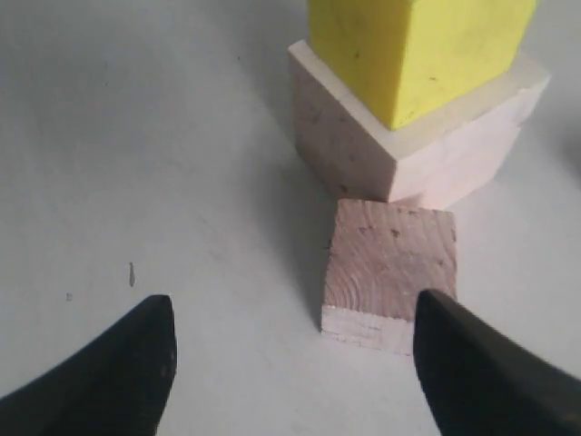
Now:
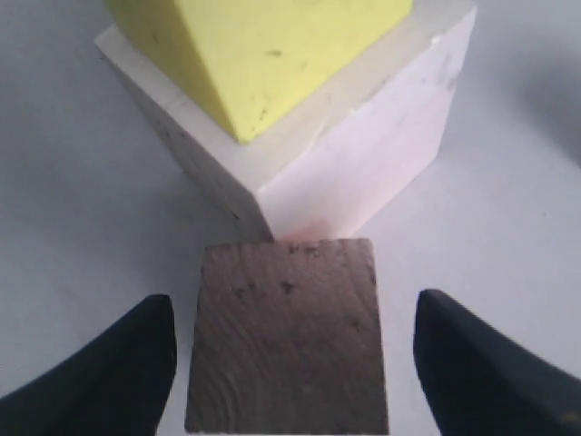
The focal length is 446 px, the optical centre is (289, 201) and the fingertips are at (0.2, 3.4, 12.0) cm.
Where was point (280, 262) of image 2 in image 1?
[391, 216]
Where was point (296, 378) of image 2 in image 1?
[397, 286]
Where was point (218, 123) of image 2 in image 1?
[375, 116]
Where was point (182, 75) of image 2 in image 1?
[364, 82]
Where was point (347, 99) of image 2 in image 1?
[461, 115]
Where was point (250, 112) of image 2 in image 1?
[405, 111]
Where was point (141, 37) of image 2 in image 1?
[334, 52]
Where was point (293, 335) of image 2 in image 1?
[397, 261]
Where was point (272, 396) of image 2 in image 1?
[381, 293]
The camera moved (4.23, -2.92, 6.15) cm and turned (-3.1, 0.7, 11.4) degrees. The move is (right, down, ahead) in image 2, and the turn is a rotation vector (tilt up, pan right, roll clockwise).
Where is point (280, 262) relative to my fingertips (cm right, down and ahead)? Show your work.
Same point in image 1: (391, 216)
Lens distortion: small
Corrected for the turn = (391, 216) rotated by (3.1, -0.7, -11.4) degrees = (384, 172)
Parallax in x = 384 - 280 = 104 px
Pixels from centre = 384 - 289 = 95 px
Depth = (focal length * move right - pixels from centre * move ahead) / parallax = (446 * 4.23 - 95 * 6.15) / 104 = (1886.58 - 584.25) / 104 = 1302.33 / 104 = 12.5 cm
Right of the camera = (x - centre x) * depth / focal length = (280 - 289) * 12.5 / 446 = -0.3 cm
Down from the camera = (y - centre y) * depth / focal length = (262 - 201) * 12.5 / 446 = 1.7 cm
Offset = (right, down, depth) - fingertips = (-0.3, 1.7, 12.5) - (0.2, 3.4, 12.0) = (-0.5, -1.7, 0.5) cm
Is that point where the fingertips would close? maybe
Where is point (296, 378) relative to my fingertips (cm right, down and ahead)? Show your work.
Same point in image 1: (397, 286)
Lens distortion: small
Corrected for the turn = (397, 286) rotated by (3.1, -0.7, -11.4) degrees = (403, 239)
Parallax in y = 239 - 378 = -139 px
Pixels from centre = 239 - 201 = 38 px
Depth = (focal length * move down - pixels from centre * move ahead) / parallax = (446 * (-2.92) - 38 * 6.15) / (-139) = (-1302.32 - 233.7) / (-139) = -1536.02 / (-139) = 11.1 cm
Right of the camera = (x - centre x) * depth / focal length = (296 - 289) * 11.1 / 446 = 0.2 cm
Down from the camera = (y - centre y) * depth / focal length = (378 - 201) * 11.1 / 446 = 4.4 cm
Offset = (right, down, depth) - fingertips = (0.2, 4.4, 11.1) - (0.2, 3.4, 12.0) = (0.0, 1.0, -0.9) cm
Is that point where the fingertips would close? yes
